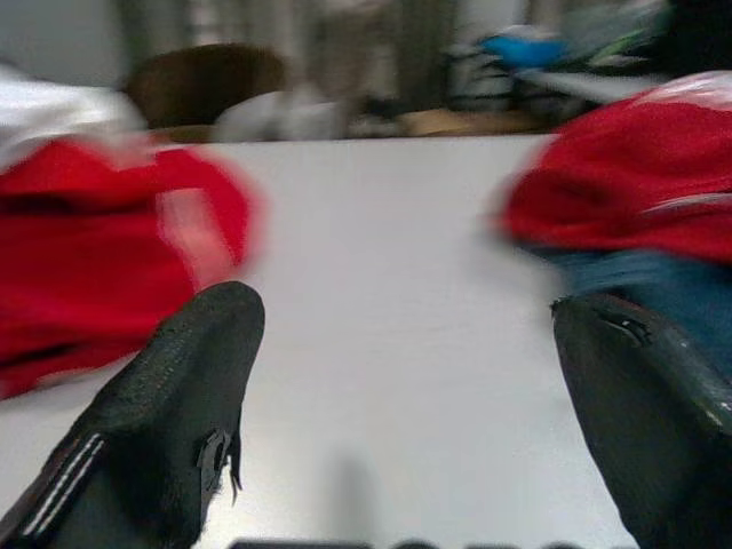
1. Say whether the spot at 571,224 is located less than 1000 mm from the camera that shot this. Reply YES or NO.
YES
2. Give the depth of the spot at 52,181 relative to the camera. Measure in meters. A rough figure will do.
~0.26 m
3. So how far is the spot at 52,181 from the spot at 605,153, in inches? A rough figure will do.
~16 in
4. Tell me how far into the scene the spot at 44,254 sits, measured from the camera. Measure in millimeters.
~262 mm
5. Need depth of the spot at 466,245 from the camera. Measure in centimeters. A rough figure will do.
~42 cm
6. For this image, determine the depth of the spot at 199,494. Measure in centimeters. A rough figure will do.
~7 cm
